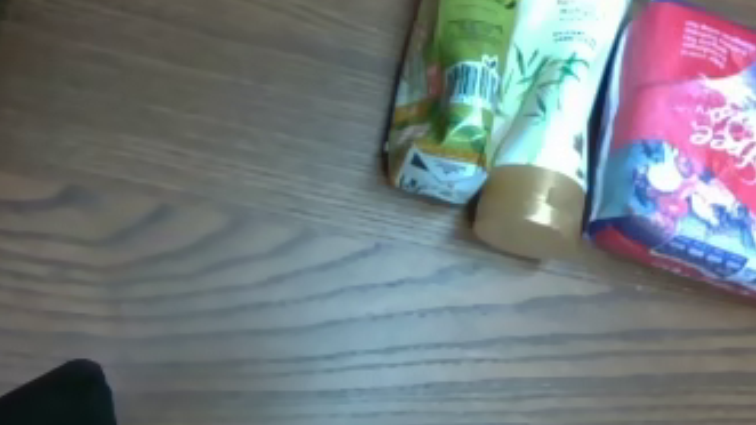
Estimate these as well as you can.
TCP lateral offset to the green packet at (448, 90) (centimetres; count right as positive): -1.7
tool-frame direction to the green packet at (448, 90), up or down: down
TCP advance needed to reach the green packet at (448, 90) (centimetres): 21.8
